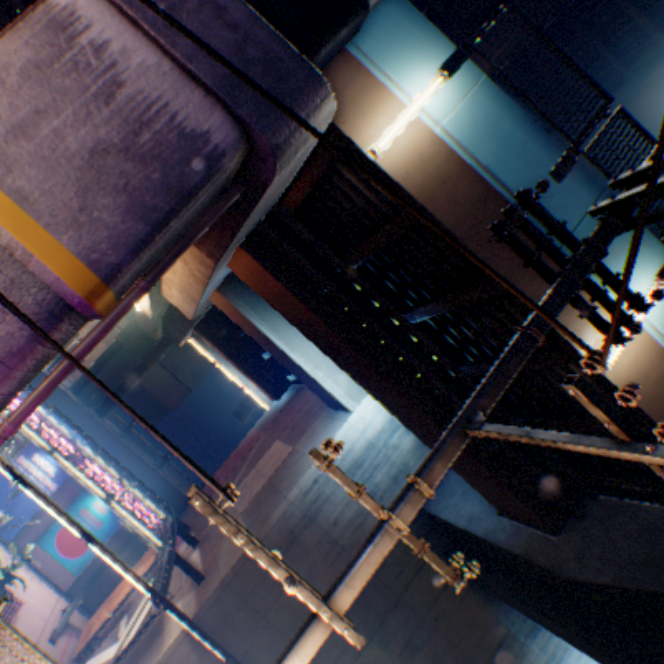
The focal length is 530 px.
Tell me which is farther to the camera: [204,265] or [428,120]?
[204,265]

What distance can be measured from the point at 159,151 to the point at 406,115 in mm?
4009

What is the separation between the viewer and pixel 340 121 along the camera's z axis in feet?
27.2

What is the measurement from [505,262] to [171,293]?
37.7 ft

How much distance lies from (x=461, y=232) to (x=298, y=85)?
3424 millimetres

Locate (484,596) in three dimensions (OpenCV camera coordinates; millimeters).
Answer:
(4667, 8406, 17996)

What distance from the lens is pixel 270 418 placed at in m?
26.2

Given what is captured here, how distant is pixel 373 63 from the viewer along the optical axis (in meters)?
8.55

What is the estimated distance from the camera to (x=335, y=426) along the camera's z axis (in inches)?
691

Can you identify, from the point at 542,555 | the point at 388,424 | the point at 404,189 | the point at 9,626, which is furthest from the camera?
the point at 388,424

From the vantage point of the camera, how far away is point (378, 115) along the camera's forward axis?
851cm

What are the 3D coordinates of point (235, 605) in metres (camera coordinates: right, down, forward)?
(-2.92, 8.00, 15.53)

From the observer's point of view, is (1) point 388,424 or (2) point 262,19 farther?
(1) point 388,424

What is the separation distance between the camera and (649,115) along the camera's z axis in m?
22.1

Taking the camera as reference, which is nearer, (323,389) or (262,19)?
(262,19)

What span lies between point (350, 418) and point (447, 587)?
6.14m

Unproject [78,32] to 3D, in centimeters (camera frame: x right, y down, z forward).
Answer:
(-333, -393, 643)

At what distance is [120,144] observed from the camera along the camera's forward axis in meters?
6.47

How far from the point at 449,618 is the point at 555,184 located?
14.1 metres

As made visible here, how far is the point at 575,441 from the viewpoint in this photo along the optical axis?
3.78 metres

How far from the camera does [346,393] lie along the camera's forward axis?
17.2 meters

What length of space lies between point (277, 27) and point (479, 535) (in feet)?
42.2

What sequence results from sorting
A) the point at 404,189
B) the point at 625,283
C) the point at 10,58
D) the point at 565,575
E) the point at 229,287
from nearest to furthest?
the point at 625,283
the point at 10,58
the point at 404,189
the point at 565,575
the point at 229,287
